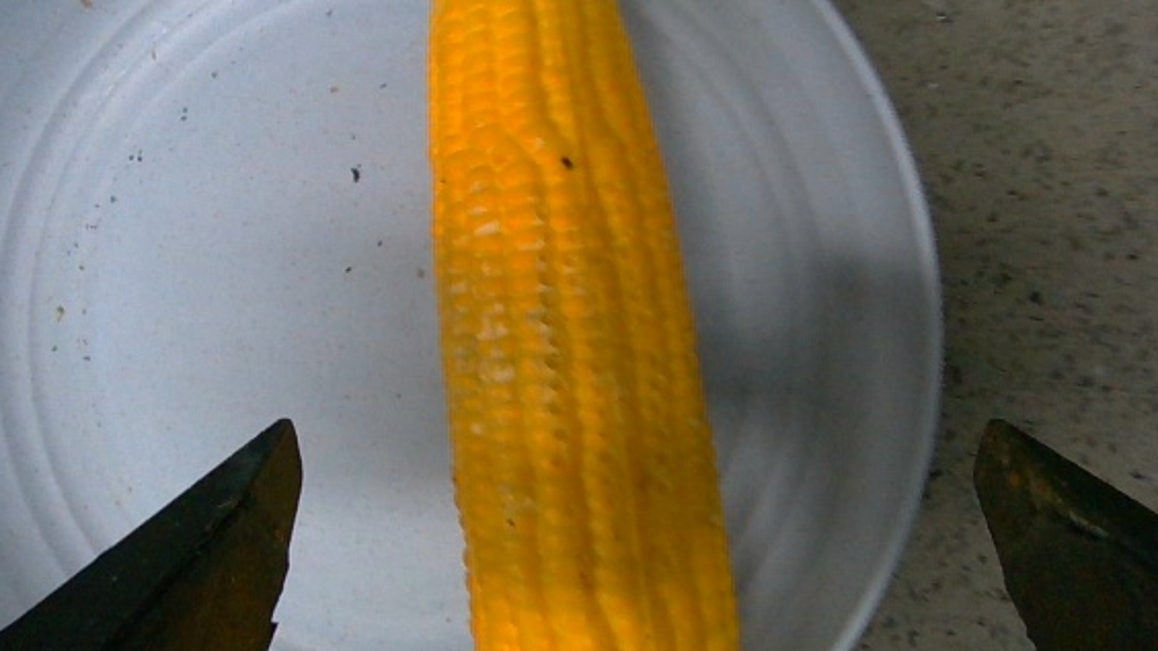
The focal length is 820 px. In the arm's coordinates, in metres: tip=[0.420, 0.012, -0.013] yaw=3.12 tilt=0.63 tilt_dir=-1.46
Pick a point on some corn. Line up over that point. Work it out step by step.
Corn: pixel (604, 625)
Going straight down, the gripper lands at: (619, 414)
Offset right in the image ≈ -0.002 m
Offset up in the image ≈ -0.034 m
Image right, in the arm's axes = (cos(yaw), sin(yaw)) = (cos(3.12), sin(3.12)) = (-1.000, 0.022)
Image up, in the arm's axes = (-sin(yaw), cos(yaw)) = (-0.022, -1.000)
Move = offset right × image right + offset up × image up = -0.002 × (-1.000, 0.022) + (-0.034) × (-0.022, -1.000) = (0.003, 0.034) m
Goal = tip + move = (0.420, 0.012) + (0.003, 0.034) = (0.423, 0.046) m
Distance to move = √(0.003² + 0.034²) = 0.034 m
Lined up before the move (within 0.02 m)? 0.034 ≥ 0.02, so no
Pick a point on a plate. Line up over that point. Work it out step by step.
Plate: pixel (163, 169)
Going straight down, the gripper lands at: (619, 414)
Offset right in the image ≈ -0.105 m
Offset up in the image ≈ 0.051 m
Image right, in the arm's axes = (cos(yaw), sin(yaw)) = (cos(3.12), sin(3.12)) = (-1.000, 0.022)
Image up, in the arm's axes = (-sin(yaw), cos(yaw)) = (-0.022, -1.000)
Move = offset right × image right + offset up × image up = -0.105 × (-1.000, 0.022) + 0.051 × (-0.022, -1.000) = (0.104, -0.053) m
Goal = tip + move = (0.420, 0.012) + (0.104, -0.053) = (0.524, -0.041) m
Distance to move = √(0.104² + (-0.053)²) = 0.117 m
Lined up before the move (within 0.02 m)? 0.117 ≥ 0.02, so no
